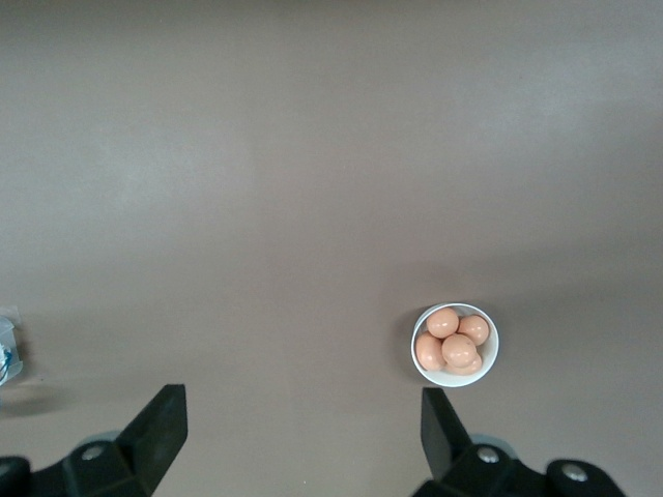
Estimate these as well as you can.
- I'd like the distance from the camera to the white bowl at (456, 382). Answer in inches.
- From the viewpoint of this photo, the white bowl at (456, 382) is 21.5 inches away.
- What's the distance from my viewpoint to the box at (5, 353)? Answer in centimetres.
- The camera is separated from the box at (5, 353) by 55.8 centimetres.
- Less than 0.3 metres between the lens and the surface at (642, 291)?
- Nope
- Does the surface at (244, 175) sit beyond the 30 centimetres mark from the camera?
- Yep
